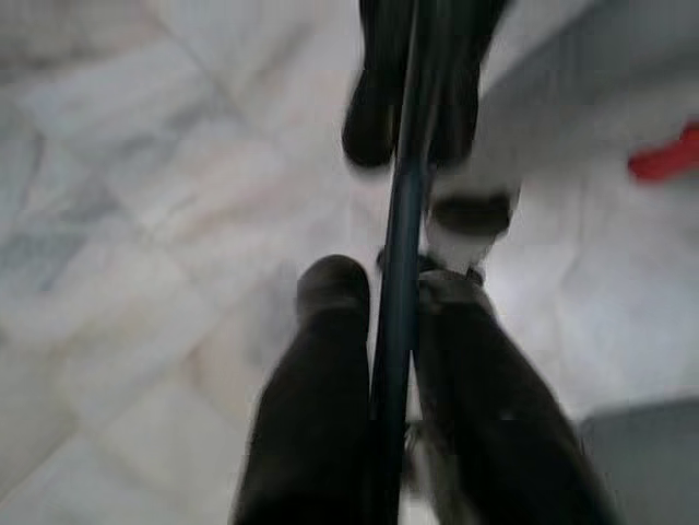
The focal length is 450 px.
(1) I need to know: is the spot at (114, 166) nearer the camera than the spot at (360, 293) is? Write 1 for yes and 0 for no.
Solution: 0
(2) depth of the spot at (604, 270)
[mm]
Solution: 860 millimeters
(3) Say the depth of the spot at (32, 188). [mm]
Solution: 811 millimeters
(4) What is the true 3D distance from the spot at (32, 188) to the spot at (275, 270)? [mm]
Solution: 483 millimeters
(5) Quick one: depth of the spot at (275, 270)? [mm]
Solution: 777 millimeters
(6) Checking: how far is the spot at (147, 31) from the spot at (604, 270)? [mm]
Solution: 1031 millimeters
